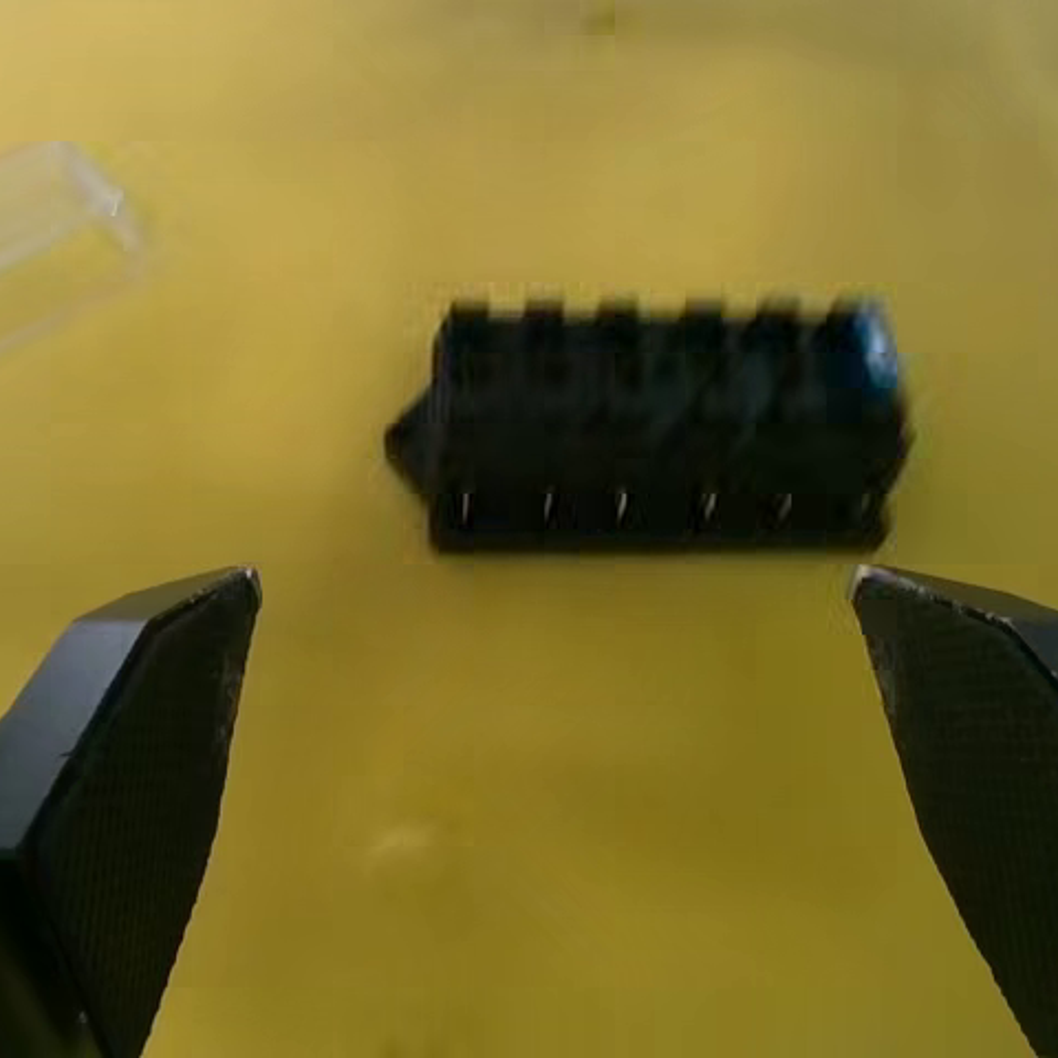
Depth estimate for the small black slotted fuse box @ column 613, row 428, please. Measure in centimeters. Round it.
17 centimeters.
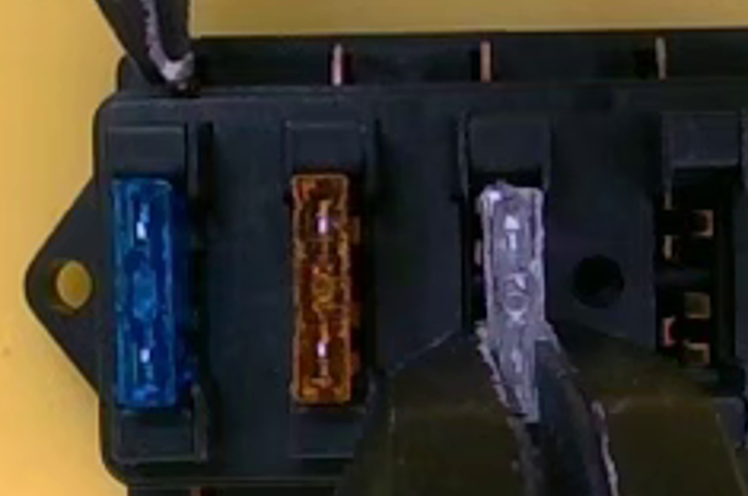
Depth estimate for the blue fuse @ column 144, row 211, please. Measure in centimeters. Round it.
11 centimeters.
